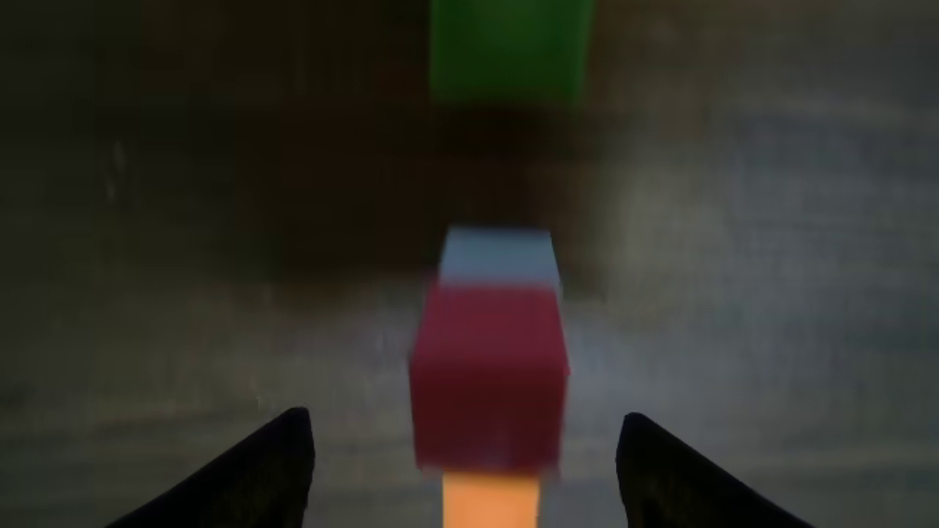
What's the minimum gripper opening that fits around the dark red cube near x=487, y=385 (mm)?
24
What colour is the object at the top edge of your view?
The object at the top edge is green.
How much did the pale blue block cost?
Can't tell from the photo.
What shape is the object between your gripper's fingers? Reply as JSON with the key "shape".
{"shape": "cube"}
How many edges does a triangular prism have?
Nine edges.
